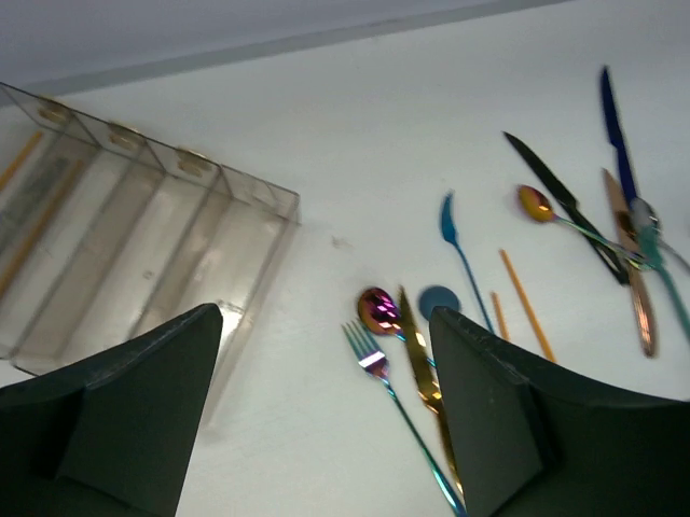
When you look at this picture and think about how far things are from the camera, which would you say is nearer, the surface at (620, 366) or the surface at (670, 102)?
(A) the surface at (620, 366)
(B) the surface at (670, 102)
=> A
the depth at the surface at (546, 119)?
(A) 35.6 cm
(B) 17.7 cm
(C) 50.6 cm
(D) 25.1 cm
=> C
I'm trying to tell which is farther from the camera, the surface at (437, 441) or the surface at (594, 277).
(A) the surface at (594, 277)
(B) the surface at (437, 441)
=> A
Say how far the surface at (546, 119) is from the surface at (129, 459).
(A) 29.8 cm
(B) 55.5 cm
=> B
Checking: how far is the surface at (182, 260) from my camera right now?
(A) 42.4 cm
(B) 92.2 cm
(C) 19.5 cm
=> A
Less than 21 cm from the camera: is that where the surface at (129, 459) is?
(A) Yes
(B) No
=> A
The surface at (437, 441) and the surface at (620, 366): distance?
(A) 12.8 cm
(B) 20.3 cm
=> B
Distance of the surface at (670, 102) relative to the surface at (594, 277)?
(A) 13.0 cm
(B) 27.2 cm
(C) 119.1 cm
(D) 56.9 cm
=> B
